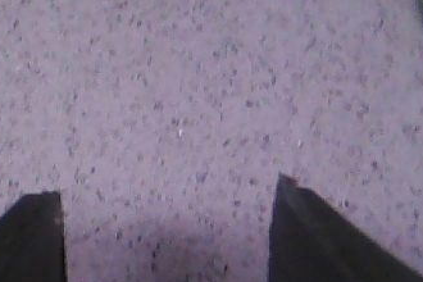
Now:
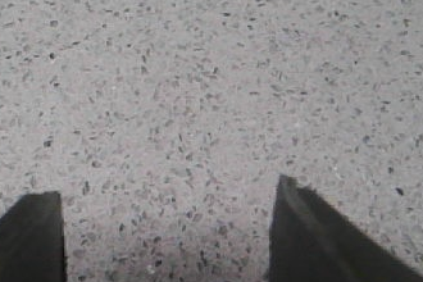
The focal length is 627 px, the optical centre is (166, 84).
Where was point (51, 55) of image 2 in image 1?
hidden
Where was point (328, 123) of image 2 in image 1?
out of view
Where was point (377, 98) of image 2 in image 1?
out of view
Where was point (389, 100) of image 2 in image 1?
out of view
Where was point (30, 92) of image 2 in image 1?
out of view
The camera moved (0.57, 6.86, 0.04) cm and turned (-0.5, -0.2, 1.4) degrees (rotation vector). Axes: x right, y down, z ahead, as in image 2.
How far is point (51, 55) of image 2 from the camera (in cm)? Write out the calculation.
Match in image 1: hidden, so can't triangulate
Depth ~ 21.8 cm
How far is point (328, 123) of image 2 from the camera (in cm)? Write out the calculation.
Match in image 1: out of view, so can't triangulate
Depth ~ 21.1 cm
